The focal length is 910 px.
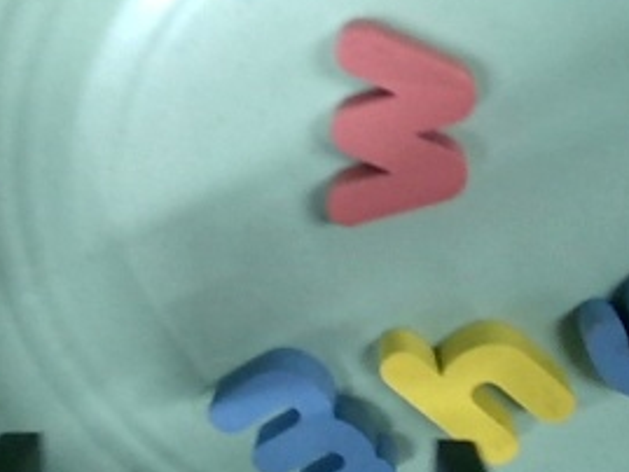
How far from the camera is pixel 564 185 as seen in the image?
0.16 metres

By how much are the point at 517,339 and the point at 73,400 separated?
90 millimetres

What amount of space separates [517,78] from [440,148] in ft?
0.06

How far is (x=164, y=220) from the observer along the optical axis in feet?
0.57

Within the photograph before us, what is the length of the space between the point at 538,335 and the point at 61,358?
0.10m

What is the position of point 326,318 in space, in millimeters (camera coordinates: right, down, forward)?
(2, 16, 180)

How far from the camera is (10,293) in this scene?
178 mm

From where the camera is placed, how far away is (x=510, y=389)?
0.571 feet

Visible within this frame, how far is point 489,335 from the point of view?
17.4cm

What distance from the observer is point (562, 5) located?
0.15 metres

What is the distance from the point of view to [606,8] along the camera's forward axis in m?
0.15

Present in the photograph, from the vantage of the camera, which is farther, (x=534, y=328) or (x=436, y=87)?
(x=534, y=328)

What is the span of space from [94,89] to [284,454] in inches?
3.24

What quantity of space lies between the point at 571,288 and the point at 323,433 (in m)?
0.06

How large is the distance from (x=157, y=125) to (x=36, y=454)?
0.200 ft

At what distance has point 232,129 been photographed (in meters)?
0.17

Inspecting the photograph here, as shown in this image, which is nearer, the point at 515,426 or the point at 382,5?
the point at 382,5

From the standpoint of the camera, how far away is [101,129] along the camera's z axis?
0.17m

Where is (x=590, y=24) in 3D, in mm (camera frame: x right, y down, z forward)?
(47, -36, 152)

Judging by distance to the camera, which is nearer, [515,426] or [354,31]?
[354,31]

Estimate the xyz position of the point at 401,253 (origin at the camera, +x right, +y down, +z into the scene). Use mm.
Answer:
(16, 3, 173)
